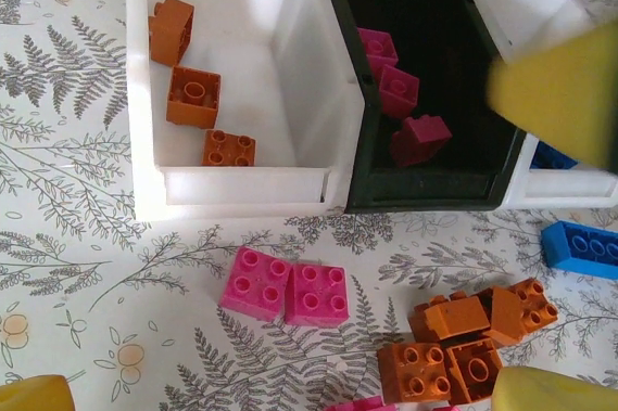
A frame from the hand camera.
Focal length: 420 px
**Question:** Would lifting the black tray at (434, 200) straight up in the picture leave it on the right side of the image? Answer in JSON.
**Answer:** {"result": "yes"}

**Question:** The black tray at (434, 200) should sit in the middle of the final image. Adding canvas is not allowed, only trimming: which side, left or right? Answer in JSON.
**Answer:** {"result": "left"}

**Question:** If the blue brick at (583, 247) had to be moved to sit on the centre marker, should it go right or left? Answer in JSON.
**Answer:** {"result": "left"}

